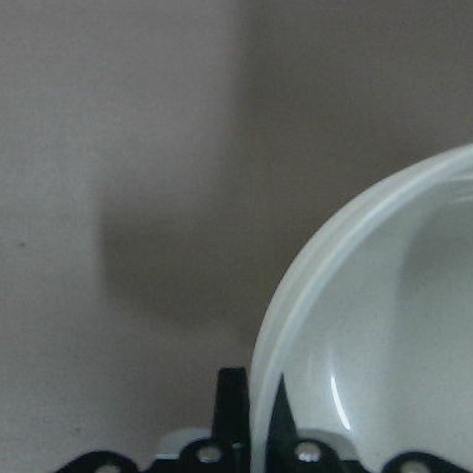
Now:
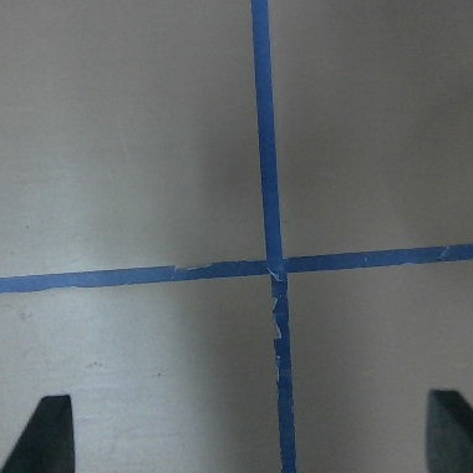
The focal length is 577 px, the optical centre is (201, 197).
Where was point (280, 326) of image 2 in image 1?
out of view
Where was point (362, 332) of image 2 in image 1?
out of view
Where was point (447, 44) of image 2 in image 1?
out of view
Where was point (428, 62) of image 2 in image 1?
out of view
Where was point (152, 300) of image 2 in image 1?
out of view
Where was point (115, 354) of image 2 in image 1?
out of view
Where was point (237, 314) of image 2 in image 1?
out of view
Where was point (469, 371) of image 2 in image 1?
out of view
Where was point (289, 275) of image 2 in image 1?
out of view
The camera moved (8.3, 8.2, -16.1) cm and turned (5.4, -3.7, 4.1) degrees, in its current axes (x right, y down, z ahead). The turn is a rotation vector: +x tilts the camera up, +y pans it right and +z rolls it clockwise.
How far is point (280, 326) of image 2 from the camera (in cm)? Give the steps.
In image 1: out of view, so can't triangulate
Depth by eye ~ 36.1 cm
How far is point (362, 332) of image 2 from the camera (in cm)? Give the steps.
In image 1: out of view, so can't triangulate
Depth by eye ~ 36.2 cm
